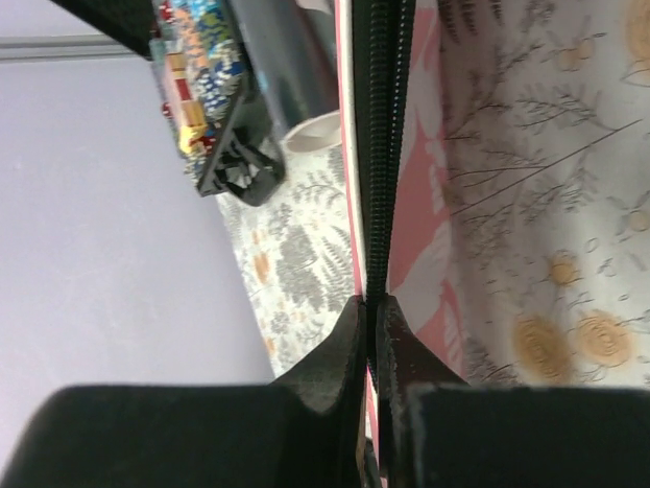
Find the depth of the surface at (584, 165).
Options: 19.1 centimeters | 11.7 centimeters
19.1 centimeters

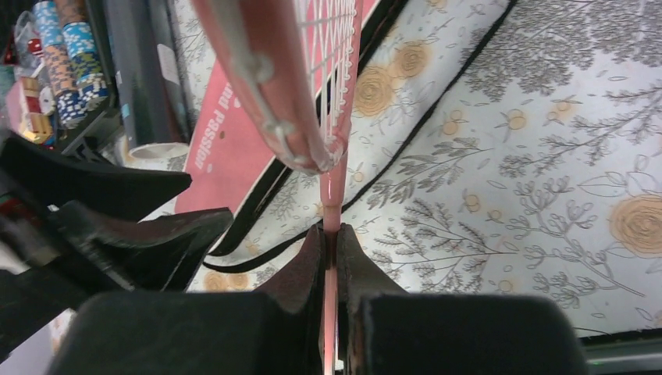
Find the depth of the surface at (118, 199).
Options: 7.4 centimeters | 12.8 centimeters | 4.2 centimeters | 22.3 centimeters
22.3 centimeters

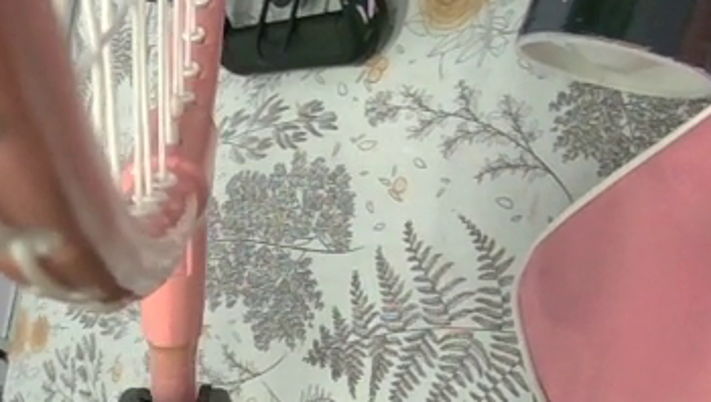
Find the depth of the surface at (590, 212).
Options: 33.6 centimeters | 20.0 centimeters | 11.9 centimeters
33.6 centimeters

